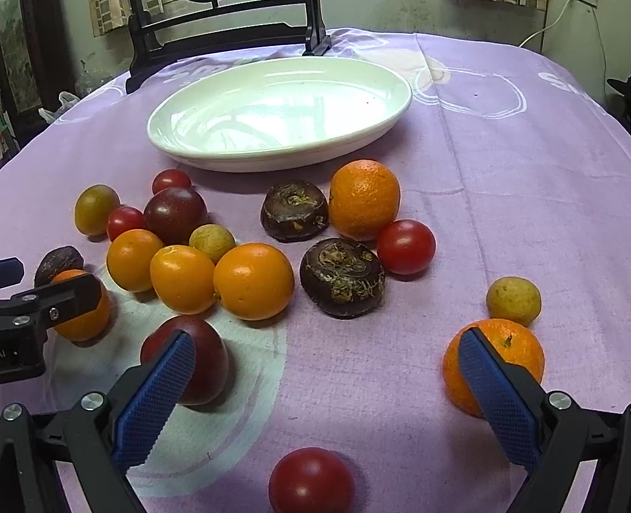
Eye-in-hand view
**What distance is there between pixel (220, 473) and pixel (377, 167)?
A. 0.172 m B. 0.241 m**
A.

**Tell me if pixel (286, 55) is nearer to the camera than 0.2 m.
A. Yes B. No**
B.

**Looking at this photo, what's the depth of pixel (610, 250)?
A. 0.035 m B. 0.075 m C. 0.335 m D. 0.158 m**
D.

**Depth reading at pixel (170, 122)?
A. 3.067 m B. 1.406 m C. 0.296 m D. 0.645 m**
C.

